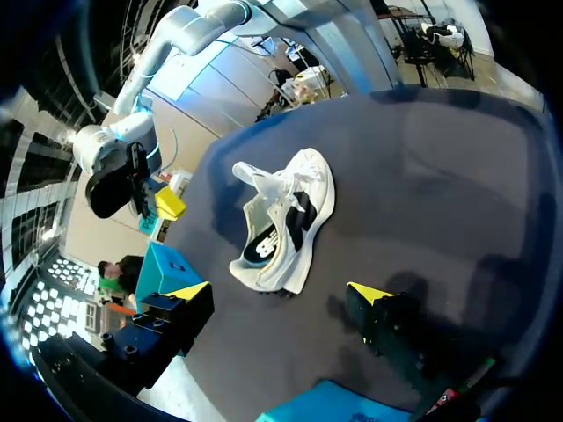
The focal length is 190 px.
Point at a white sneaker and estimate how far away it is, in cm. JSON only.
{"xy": [292, 206], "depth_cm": 28.6}
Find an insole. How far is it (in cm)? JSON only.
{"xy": [260, 250], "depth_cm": 29.0}
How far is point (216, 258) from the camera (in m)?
0.508
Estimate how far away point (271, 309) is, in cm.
32.6
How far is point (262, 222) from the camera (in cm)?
32.0
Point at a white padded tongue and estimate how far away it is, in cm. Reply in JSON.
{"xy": [266, 184], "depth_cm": 25.1}
